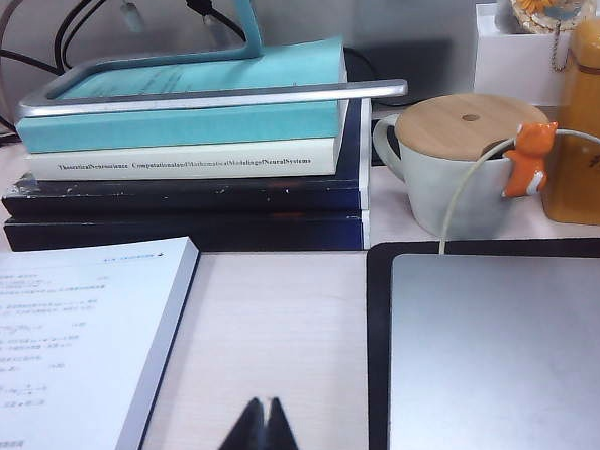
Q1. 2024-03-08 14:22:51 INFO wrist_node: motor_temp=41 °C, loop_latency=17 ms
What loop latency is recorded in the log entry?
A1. 17 ms

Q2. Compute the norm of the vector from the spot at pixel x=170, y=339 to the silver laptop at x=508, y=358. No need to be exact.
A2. around 19 centimetres

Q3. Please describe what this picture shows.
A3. The picture shows a pale desk with a stack of books, an open or loose-looking printed page, a mug with a wooden lid, and a flat silver device on a black mat.

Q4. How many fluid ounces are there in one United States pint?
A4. One United States pint contains 16 United States fluid ounces.

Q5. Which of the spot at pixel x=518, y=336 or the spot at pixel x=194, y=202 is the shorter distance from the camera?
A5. the spot at pixel x=518, y=336

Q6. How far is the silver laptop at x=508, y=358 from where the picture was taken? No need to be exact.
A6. around 22 centimetres

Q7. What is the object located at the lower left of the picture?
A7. A book or thick document with printed pages

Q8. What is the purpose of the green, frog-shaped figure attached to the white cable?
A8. The figure is an orange fox, apparently holding the cable.

